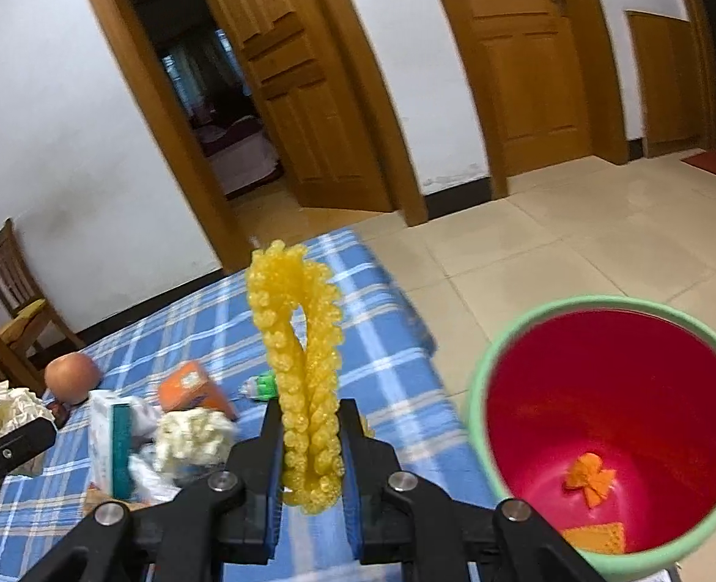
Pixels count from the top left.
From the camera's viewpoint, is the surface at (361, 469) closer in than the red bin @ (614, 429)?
yep

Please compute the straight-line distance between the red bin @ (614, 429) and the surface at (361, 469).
about 17.0 in

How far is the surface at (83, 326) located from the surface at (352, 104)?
about 73.8 in

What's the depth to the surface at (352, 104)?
about 64.1 in

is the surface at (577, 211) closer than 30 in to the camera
nope

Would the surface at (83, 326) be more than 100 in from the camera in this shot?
nope

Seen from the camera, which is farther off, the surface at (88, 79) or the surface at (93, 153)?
the surface at (93, 153)

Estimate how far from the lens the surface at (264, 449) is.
about 3.4 in

